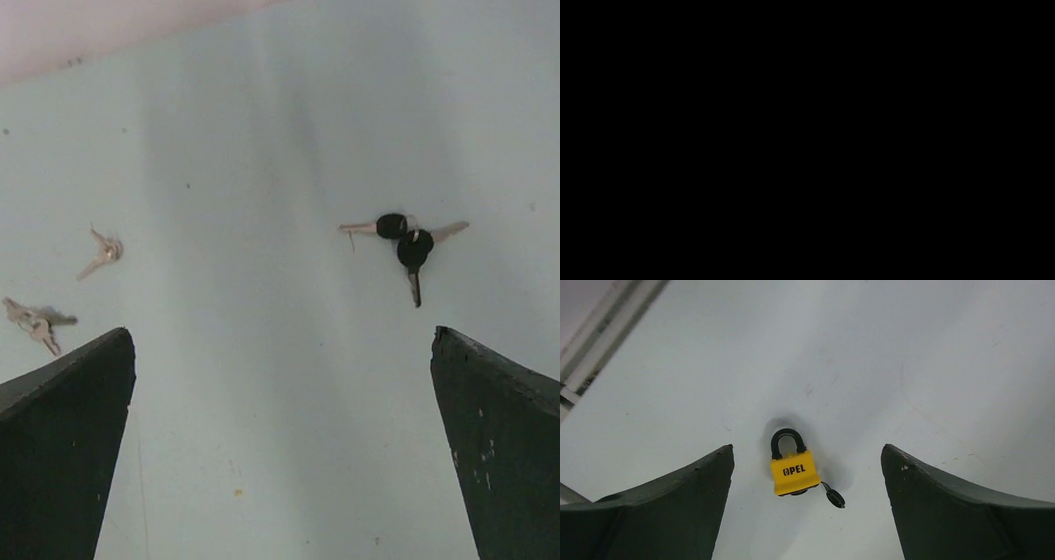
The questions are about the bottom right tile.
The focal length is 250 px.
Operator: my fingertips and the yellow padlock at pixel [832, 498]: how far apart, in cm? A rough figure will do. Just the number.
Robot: 14
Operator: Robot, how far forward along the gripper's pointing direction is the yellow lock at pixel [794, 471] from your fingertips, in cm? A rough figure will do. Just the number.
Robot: 4
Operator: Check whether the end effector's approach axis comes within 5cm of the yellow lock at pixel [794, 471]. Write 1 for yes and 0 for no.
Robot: 0
